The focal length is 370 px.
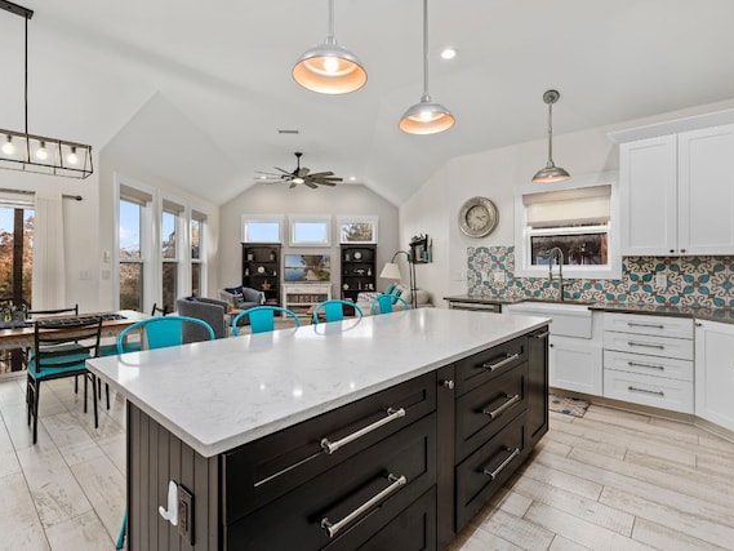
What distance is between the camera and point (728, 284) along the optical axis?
3137 millimetres

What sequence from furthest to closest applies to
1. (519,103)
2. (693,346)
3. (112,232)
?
(112,232) → (519,103) → (693,346)

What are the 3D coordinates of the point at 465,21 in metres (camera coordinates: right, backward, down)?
(0.75, -2.86, -1.94)

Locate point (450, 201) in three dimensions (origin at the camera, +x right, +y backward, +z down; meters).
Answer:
(1.11, -4.98, -0.98)

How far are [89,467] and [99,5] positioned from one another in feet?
10.5

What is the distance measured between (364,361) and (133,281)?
5.19m

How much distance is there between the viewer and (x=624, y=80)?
127 inches

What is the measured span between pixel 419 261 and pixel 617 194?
11.0 ft

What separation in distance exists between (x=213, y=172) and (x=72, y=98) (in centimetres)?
280

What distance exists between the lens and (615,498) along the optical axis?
6.58 ft

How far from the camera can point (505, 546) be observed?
5.46ft

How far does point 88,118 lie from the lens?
3987 mm

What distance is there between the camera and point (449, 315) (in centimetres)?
276

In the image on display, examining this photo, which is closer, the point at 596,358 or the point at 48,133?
the point at 596,358

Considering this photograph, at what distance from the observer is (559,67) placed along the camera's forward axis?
3.27 meters

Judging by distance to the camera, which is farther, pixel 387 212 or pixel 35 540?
pixel 387 212

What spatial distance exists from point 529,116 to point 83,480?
15.4 ft

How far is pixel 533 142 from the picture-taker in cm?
422

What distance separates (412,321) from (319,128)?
3738 mm

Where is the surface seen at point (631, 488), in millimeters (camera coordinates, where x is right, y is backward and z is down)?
(1481, -2095, 1192)

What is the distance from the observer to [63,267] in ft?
13.8

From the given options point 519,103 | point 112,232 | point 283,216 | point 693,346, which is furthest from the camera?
point 283,216
